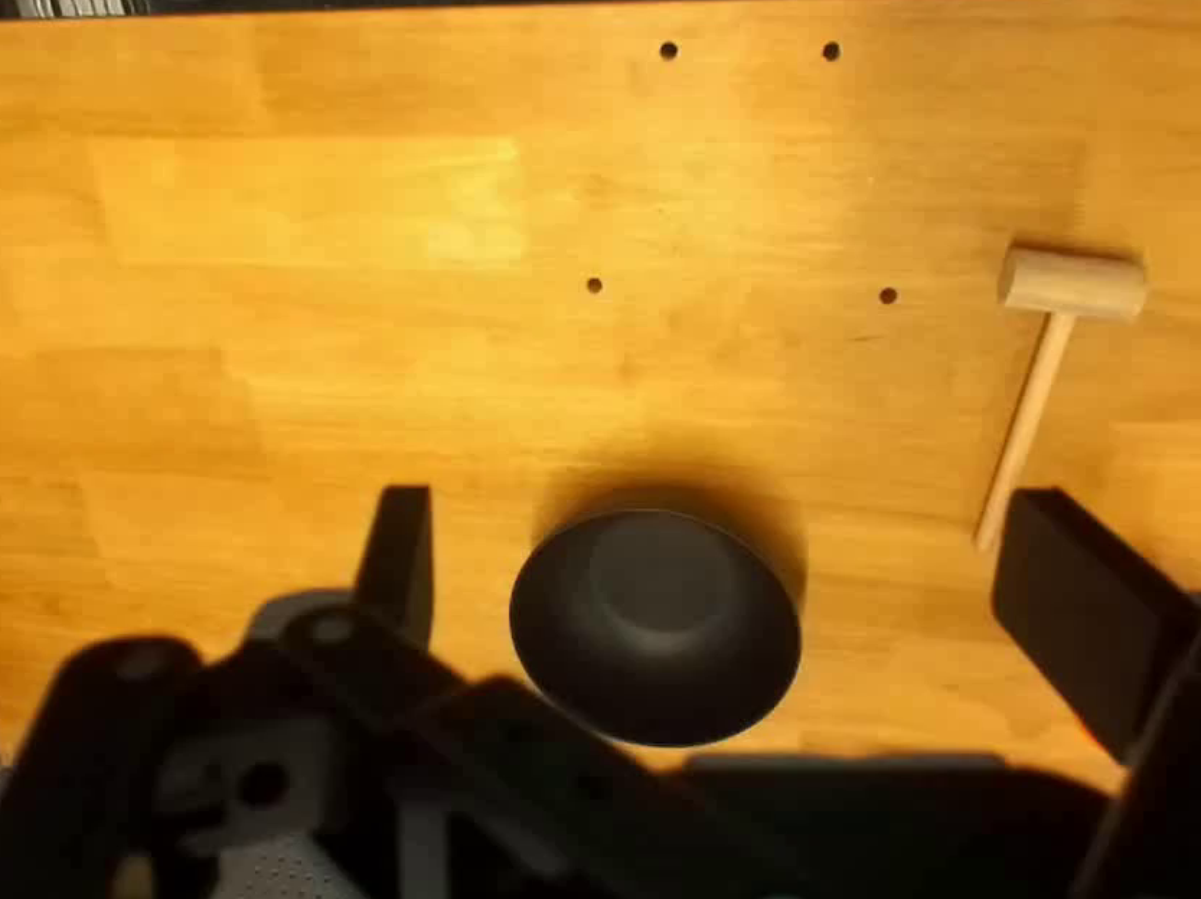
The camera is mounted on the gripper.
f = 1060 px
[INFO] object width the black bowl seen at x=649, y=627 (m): 0.17
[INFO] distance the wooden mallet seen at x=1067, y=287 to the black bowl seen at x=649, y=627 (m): 0.33
